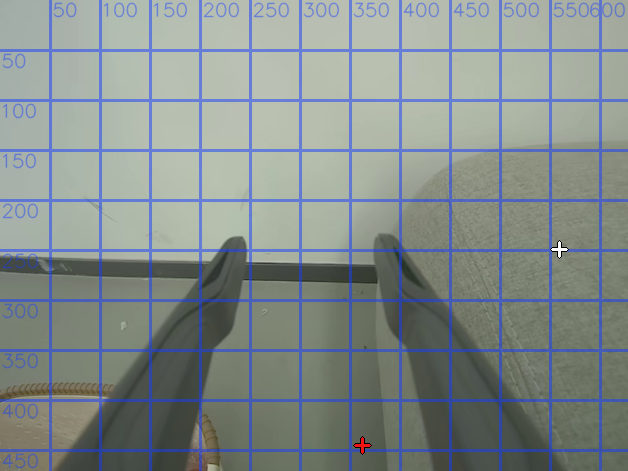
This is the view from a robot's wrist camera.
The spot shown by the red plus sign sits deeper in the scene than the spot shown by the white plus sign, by 232 millimeters.
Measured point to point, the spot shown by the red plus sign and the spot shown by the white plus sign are 341 millimeters apart.
